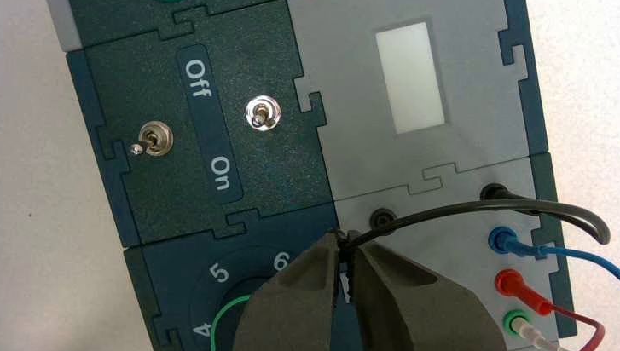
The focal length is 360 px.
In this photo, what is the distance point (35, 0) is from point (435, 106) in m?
0.280

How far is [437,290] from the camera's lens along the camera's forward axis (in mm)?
84

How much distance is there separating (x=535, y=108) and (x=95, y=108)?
0.215 meters

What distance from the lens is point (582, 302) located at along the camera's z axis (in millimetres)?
270

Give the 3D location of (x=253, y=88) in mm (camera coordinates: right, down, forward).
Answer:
(-27, -42, 176)

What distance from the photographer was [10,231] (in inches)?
11.00

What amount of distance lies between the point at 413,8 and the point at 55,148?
262 millimetres

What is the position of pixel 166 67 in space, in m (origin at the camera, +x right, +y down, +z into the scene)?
(-0.068, -0.052, 0.176)

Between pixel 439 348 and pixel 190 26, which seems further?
pixel 190 26

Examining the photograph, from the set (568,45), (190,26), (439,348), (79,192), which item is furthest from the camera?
(79,192)

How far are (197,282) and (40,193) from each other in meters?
0.174

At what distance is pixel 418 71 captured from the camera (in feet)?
0.567

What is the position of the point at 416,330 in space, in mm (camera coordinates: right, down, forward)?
(21, 30, 70)

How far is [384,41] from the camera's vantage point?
0.172m

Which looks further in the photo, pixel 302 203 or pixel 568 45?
pixel 568 45

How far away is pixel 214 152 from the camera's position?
0.179 metres

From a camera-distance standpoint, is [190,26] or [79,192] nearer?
[190,26]

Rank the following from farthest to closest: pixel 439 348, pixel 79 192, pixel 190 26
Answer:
pixel 79 192 > pixel 190 26 > pixel 439 348

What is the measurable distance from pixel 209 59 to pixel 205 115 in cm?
2.7

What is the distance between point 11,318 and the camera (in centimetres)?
28.8

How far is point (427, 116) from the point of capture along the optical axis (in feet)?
0.574

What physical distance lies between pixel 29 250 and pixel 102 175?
0.514 feet

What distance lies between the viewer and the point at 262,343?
69 mm
